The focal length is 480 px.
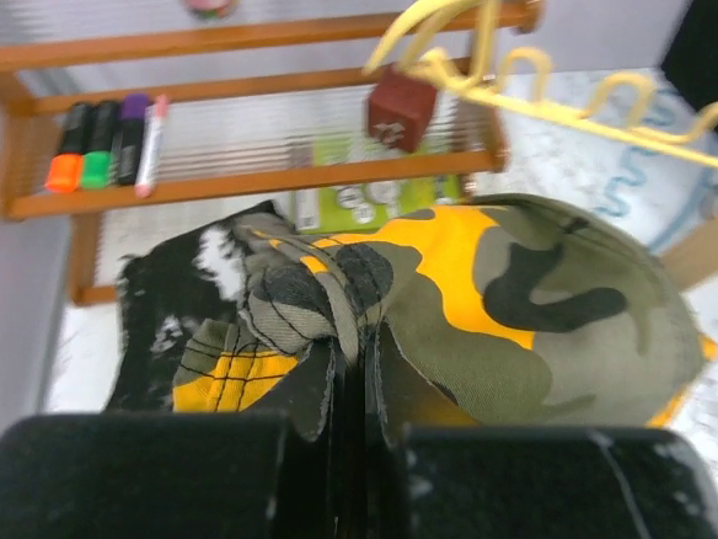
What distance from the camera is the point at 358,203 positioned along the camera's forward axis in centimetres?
56.4

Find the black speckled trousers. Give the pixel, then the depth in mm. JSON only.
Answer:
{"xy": [160, 294], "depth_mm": 435}

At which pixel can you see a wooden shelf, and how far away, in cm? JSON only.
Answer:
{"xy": [245, 177], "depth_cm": 46.8}

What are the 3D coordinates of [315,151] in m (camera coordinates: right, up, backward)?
(-0.052, 0.141, -0.578)

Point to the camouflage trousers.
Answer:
(516,300)

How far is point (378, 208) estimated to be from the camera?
56.1cm

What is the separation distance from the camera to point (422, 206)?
561 millimetres

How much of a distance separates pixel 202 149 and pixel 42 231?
0.792ft

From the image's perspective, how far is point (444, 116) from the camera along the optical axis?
1.660 feet

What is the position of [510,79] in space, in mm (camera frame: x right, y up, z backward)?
(231, 289, -725)

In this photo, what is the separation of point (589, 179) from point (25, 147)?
0.670 meters

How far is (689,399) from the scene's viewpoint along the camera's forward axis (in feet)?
1.744

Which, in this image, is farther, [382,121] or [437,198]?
[437,198]

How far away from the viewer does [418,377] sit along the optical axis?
0.094 meters

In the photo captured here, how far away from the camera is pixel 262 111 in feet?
1.980

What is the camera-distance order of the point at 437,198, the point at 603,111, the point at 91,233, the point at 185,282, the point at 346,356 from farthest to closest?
1. the point at 603,111
2. the point at 91,233
3. the point at 437,198
4. the point at 185,282
5. the point at 346,356

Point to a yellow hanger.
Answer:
(603, 110)

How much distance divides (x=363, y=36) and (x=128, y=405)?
0.358m

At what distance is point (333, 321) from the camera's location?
0.120 metres

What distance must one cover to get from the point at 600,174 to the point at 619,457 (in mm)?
711

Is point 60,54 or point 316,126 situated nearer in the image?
point 60,54
